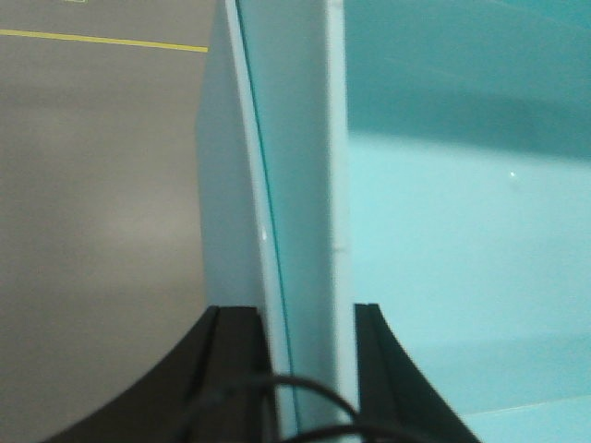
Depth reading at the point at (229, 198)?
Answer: 16 cm
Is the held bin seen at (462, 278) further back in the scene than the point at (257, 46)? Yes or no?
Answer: yes
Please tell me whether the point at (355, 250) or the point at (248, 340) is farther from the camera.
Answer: the point at (355, 250)
